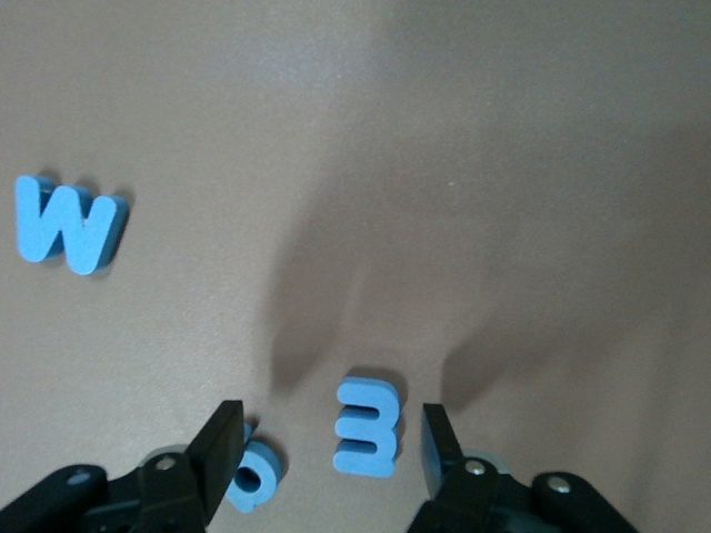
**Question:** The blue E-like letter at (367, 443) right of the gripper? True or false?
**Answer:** true

